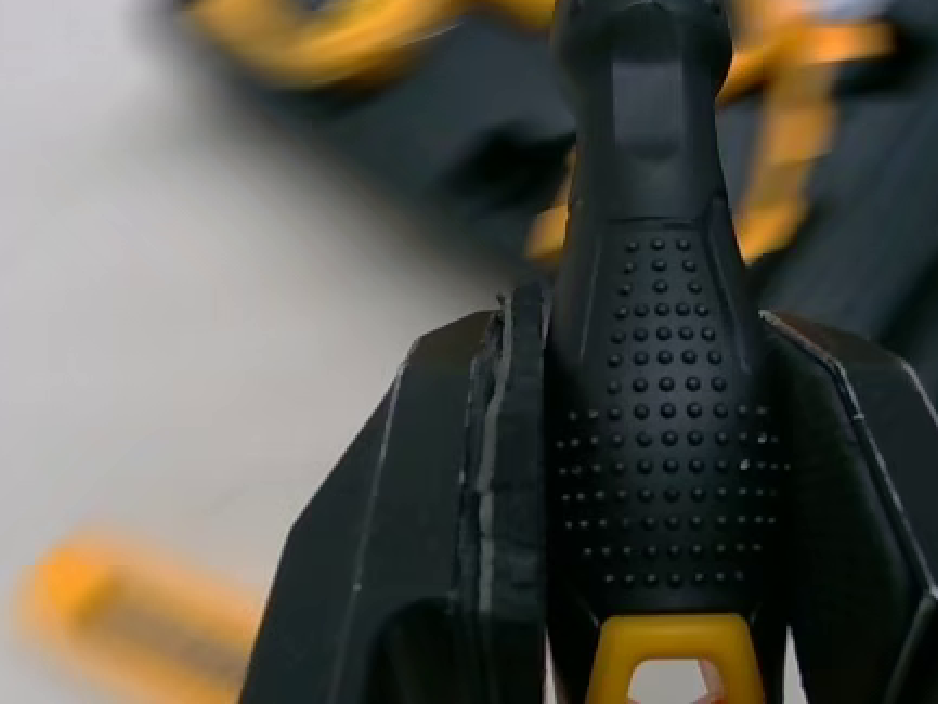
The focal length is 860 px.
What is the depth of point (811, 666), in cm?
7.1
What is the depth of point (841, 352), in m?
0.07
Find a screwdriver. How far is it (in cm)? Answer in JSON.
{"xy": [668, 466], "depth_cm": 7.2}
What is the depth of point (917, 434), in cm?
6.5
